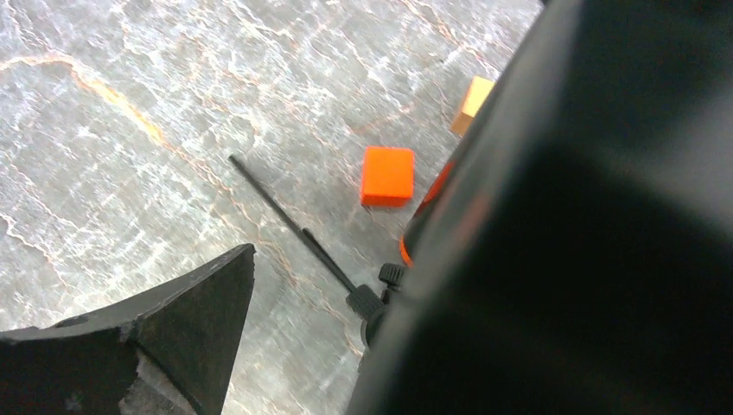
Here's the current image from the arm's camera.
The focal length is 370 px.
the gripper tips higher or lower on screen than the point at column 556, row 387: higher
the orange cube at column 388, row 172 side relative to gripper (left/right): right
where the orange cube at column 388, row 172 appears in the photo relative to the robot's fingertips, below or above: above
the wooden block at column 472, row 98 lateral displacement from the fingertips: right by 5.9 cm
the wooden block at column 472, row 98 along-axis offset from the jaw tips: 9.1 cm
